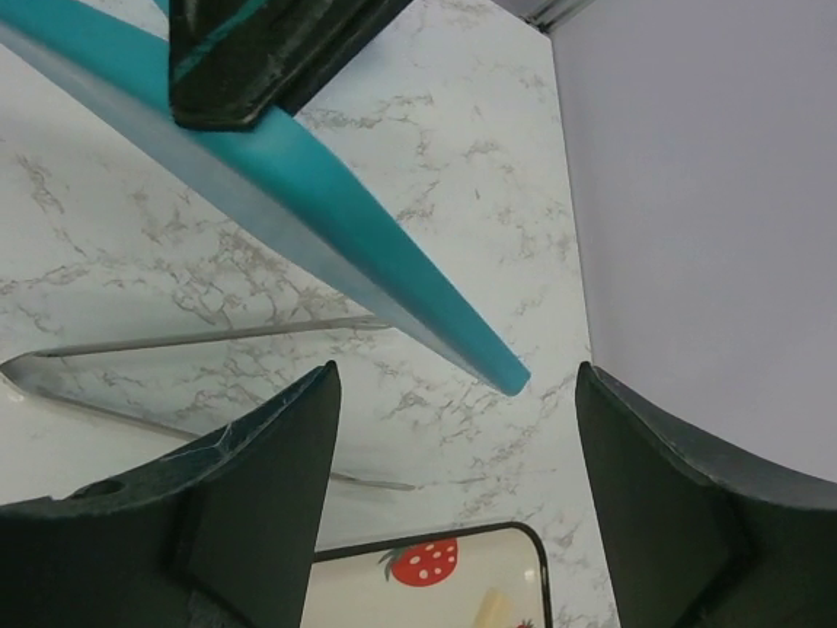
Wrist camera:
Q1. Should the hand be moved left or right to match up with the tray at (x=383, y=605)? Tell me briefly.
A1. Left.

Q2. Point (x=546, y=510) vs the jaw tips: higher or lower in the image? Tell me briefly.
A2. Point (x=546, y=510) is lower in the image.

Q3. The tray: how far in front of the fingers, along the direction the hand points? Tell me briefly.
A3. Roughly 2.7 centimetres ahead of the tips.

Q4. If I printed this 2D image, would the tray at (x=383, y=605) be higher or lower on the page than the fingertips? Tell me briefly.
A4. The tray at (x=383, y=605) is lower in the 2D image.

